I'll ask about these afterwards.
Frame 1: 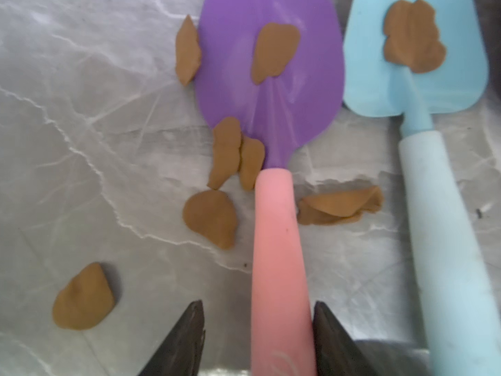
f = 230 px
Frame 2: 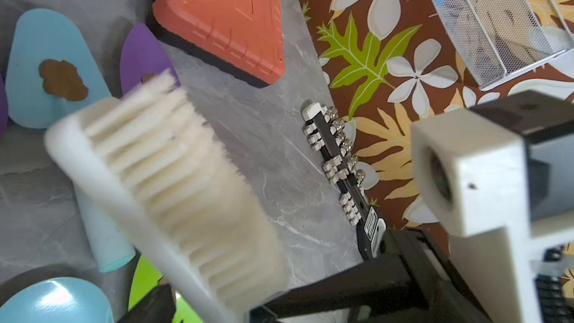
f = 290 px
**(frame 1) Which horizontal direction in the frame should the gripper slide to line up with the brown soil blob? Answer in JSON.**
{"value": "right"}

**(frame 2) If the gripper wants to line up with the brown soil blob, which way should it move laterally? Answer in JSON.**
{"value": "left"}

